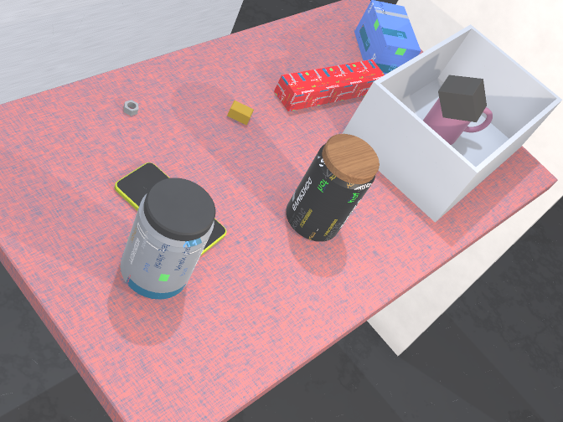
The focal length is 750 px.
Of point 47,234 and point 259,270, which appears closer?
point 47,234

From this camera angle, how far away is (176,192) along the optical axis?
83.0 centimetres

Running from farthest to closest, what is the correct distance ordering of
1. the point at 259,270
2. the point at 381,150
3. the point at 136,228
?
1. the point at 381,150
2. the point at 259,270
3. the point at 136,228

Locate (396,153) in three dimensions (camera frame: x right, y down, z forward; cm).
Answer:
(17.3, -8.6, 114.0)

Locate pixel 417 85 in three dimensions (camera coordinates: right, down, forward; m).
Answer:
(0.234, -0.216, 1.305)

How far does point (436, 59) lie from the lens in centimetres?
127.1

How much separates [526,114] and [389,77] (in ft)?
1.03

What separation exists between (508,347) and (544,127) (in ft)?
3.04

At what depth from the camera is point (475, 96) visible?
1131 mm

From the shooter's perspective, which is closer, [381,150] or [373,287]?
[373,287]

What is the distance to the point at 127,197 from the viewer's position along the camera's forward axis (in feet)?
3.18

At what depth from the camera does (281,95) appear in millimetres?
1190

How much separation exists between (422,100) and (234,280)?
1.819ft

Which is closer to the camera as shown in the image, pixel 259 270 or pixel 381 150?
pixel 259 270

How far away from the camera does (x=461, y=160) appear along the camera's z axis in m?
1.07

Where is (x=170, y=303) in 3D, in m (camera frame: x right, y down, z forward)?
(-0.134, 0.111, 0.905)

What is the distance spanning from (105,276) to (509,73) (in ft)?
2.55

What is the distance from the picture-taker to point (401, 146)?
112.8 centimetres

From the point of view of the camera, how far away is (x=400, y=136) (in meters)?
1.12

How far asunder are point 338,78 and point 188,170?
32.6 cm

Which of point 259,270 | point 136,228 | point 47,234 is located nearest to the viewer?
point 136,228

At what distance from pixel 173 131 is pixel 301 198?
21.7 centimetres

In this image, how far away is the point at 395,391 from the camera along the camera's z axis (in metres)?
2.00
